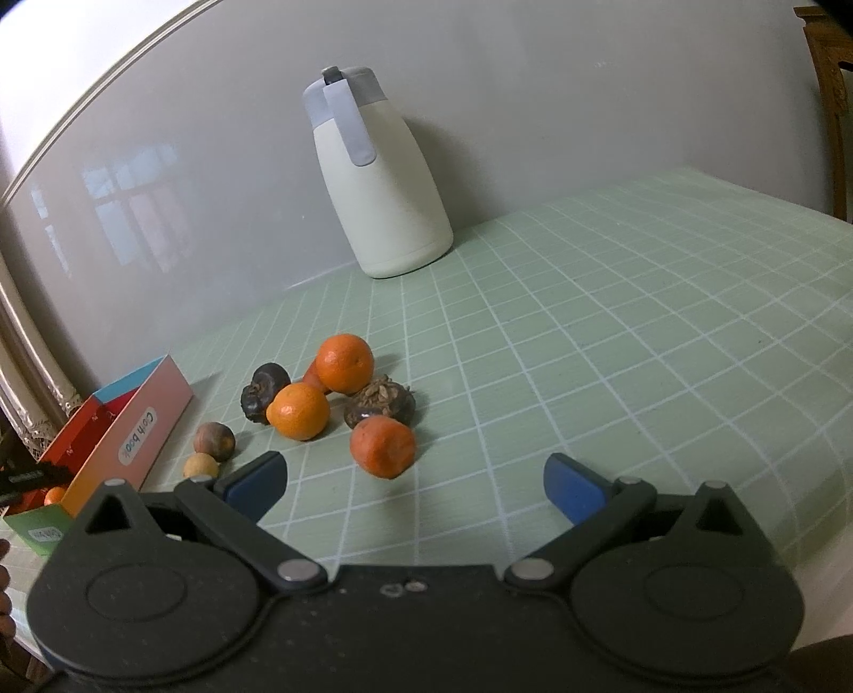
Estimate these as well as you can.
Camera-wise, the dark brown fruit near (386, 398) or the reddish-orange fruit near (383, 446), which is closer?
reddish-orange fruit
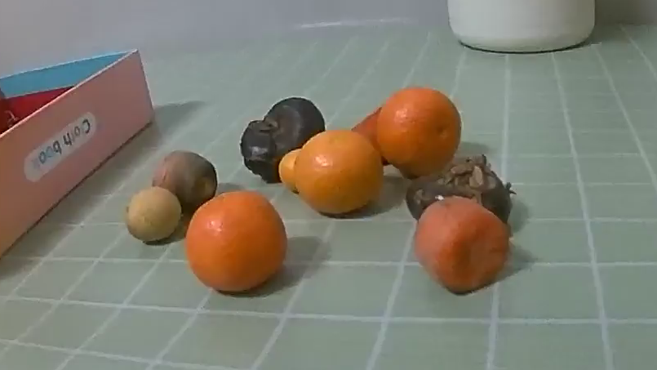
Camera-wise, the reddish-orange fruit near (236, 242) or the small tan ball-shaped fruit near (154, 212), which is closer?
reddish-orange fruit
